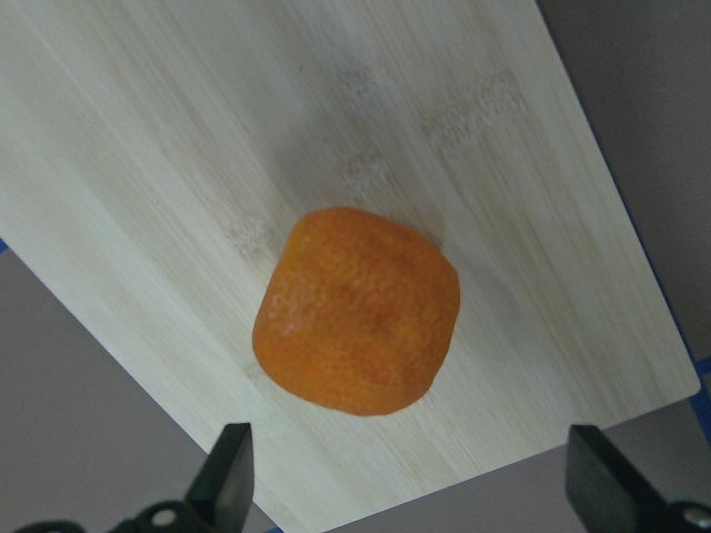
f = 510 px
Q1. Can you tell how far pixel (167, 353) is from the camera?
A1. Somewhere near 0.25 m.

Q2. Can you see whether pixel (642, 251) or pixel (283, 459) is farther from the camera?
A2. I'd go with pixel (283, 459).

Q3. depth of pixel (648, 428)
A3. 0.26 m from the camera.

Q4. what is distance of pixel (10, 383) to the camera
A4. I'd say 0.27 m.

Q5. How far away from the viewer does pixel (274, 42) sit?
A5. It's about 0.18 m away.

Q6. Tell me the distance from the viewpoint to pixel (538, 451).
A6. Somewhere near 0.26 m.

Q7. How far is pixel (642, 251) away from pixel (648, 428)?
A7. 0.11 m

